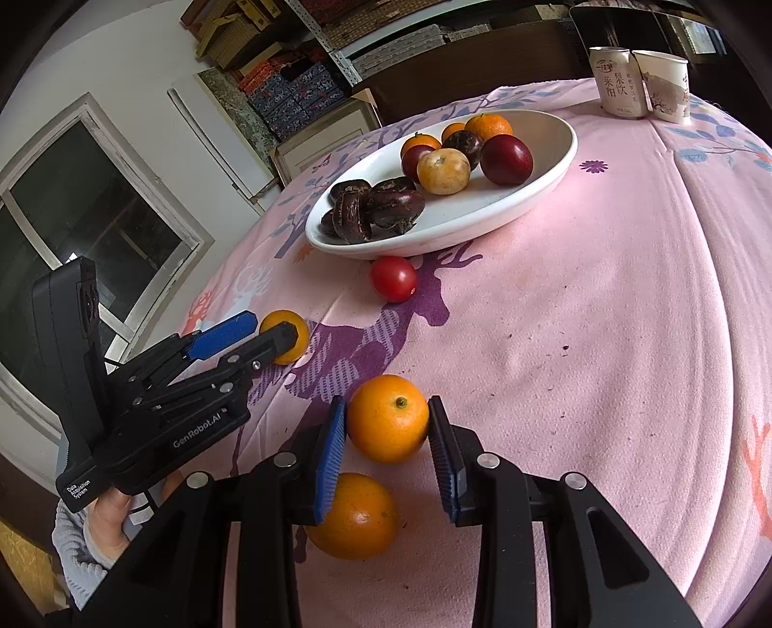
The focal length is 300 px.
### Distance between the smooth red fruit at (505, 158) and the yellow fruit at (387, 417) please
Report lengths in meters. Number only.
0.188

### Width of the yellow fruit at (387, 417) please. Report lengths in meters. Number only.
0.031

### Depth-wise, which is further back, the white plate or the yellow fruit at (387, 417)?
white plate

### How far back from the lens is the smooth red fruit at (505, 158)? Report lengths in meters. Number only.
0.174

